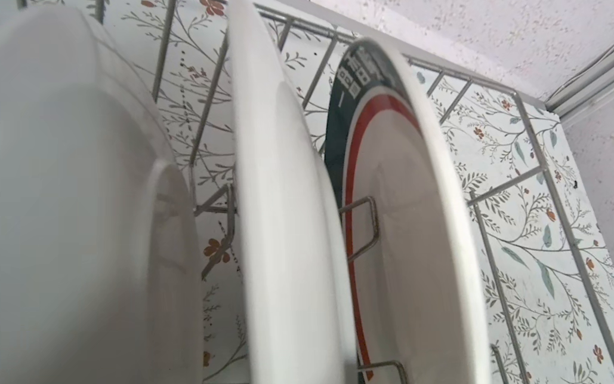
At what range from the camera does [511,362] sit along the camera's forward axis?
1.052 ft

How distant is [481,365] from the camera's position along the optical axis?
0.253 ft

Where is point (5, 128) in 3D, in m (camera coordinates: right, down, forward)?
(-0.051, -0.010, 0.077)

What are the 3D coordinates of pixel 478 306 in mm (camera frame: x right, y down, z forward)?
(36, 23, 79)

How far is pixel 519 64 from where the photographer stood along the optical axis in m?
0.55

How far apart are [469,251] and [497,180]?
387 millimetres

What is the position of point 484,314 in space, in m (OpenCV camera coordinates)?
(0.038, 0.024, 0.079)

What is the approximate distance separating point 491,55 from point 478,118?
12.8 centimetres

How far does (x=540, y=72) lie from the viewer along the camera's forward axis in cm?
56.0

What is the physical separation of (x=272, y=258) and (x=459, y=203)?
45 mm

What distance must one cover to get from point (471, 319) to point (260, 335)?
0.04 meters

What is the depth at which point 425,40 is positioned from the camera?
496 millimetres

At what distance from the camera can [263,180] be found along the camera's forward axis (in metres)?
0.07

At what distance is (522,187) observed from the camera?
0.44 meters

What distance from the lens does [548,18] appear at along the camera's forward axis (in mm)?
483

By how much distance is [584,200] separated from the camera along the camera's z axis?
0.49 metres
